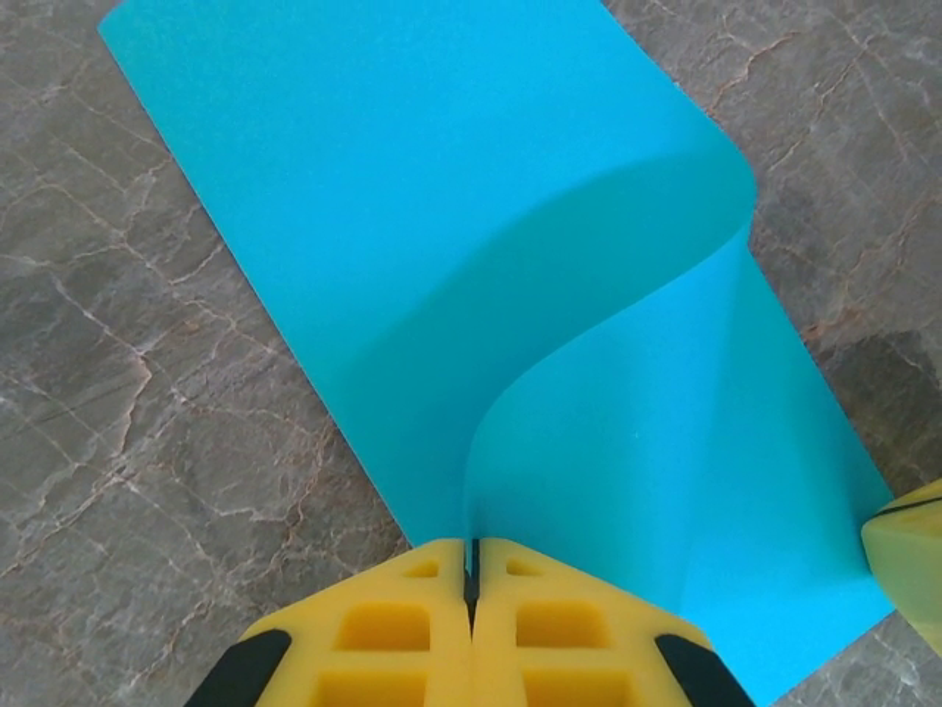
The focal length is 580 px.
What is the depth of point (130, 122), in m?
0.113
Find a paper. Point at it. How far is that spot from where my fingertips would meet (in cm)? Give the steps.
Where the fingertips would meet: at (471, 569), depth: about 9.4 cm
Paper: at (482, 217), depth: about 11.9 cm
Forward = object depth - fingertip depth = 11.9 - 9.4 = 2.5 cm
Right of the fingertips: about 0.3 cm
Down from the fingertips: about -6.3 cm
Straight-line distance = sqrt(forward^2 + right^2 + down^2) = sqrt(2.5^2 + 0.3^2 + (-6.3)^2) = 6.8 cm
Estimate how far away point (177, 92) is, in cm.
11.3
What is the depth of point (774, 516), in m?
0.123
